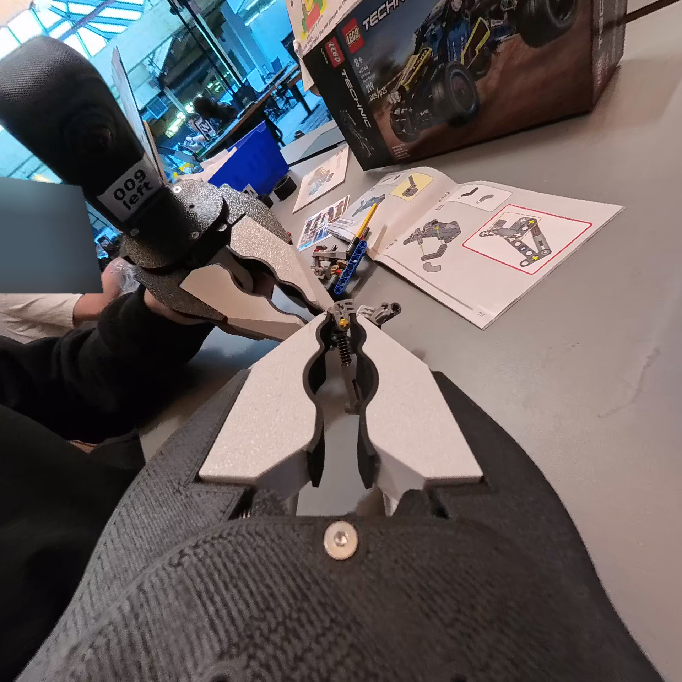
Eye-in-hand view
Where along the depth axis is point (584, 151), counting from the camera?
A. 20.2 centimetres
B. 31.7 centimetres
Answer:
A.
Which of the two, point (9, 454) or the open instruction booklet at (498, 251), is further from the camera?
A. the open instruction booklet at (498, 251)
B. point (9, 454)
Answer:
B.
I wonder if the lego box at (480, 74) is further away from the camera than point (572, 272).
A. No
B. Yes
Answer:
B.
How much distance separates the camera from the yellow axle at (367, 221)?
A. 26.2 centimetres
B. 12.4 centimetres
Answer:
A.
